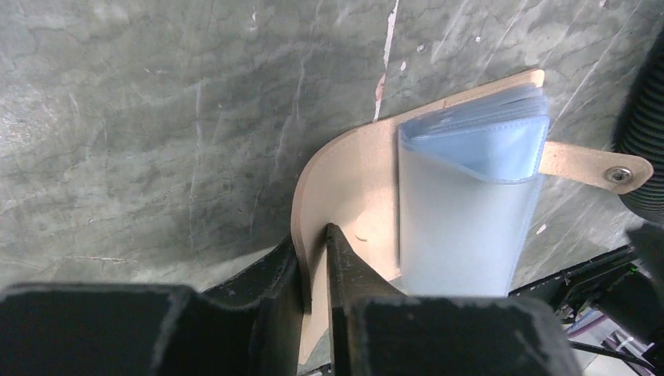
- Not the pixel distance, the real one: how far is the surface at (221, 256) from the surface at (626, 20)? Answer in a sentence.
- The vector from the surface at (221, 256) to the surface at (626, 20) has a length of 22.8 cm.
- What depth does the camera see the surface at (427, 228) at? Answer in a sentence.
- From the lens, the surface at (427, 228) is about 15.1 cm away.
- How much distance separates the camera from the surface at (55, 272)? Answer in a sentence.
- The estimated depth of the surface at (55, 272) from the camera is 11.3 cm.
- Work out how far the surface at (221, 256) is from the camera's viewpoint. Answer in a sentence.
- Relative to the camera, the surface at (221, 256) sits at a depth of 14.0 cm.
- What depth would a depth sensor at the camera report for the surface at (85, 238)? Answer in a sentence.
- The surface at (85, 238) is at a depth of 11.1 cm.
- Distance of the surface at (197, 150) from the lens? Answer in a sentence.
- The z-distance from the camera to the surface at (197, 150) is 11.2 cm.
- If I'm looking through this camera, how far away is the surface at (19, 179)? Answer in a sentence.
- The depth at the surface at (19, 179) is 9.4 cm.
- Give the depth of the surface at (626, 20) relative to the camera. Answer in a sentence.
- The depth at the surface at (626, 20) is 17.0 cm.
